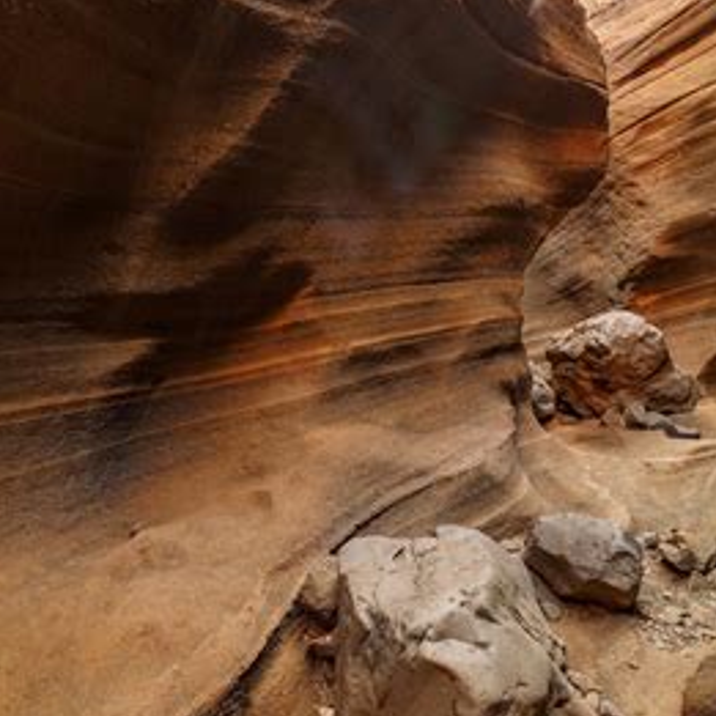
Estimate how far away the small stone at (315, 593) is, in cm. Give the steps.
Endpoints: (328, 554), (324, 624)
True size ≈ 29.5 cm
Size in the image = sqrt((328 - 324)^2 + (624 - 554)^2) = 70 px
Focal length ≈ 600 px
Distance from the camera = focal length * true size / size in the image = 600 * 29.5 / 70 = 252.9 cm
